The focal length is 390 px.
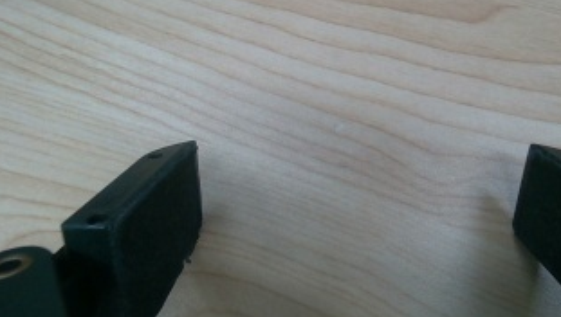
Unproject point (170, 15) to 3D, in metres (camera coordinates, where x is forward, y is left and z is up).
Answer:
(0.140, 0.038, 0.050)

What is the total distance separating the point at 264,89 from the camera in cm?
12.3

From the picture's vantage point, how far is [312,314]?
9.4 centimetres

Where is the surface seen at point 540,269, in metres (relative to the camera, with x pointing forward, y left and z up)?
(0.093, -0.065, -0.028)

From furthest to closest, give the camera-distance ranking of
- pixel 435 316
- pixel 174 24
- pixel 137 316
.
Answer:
pixel 174 24 → pixel 435 316 → pixel 137 316

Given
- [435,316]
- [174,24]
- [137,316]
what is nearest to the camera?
[137,316]

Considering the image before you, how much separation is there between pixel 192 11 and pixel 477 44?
99 mm

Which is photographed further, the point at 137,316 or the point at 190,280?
the point at 190,280

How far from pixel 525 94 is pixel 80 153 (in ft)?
0.445

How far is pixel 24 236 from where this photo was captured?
110mm

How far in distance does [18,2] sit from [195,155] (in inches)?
4.28

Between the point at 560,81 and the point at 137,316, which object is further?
the point at 560,81

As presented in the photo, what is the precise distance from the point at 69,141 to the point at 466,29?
13.1cm

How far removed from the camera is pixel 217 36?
134 millimetres

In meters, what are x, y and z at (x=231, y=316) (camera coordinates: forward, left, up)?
(0.096, 0.011, -0.038)

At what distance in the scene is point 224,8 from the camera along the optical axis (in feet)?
0.456

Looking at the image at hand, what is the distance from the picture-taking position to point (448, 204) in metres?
0.102

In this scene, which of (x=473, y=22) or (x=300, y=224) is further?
(x=473, y=22)

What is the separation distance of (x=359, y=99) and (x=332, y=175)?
2.7 cm

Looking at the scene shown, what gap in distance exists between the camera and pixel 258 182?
11.0cm

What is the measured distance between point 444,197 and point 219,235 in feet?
0.201

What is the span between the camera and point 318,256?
0.327 feet

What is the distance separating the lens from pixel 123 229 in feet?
0.213
